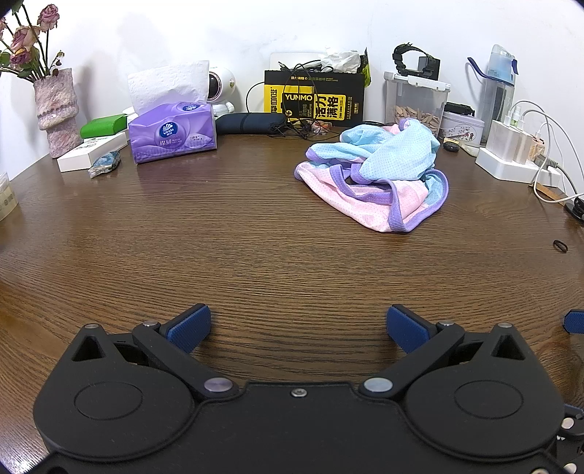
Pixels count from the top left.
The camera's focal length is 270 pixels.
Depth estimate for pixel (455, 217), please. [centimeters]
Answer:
Approximately 24.4 cm.
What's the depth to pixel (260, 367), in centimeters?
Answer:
Approximately 12.9 cm.
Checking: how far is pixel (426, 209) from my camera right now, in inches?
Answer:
Approximately 9.6 in.
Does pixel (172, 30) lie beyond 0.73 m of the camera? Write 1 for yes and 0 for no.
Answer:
0
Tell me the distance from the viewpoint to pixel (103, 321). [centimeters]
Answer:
Approximately 14.2 cm.
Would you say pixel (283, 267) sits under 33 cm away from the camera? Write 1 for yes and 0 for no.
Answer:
1
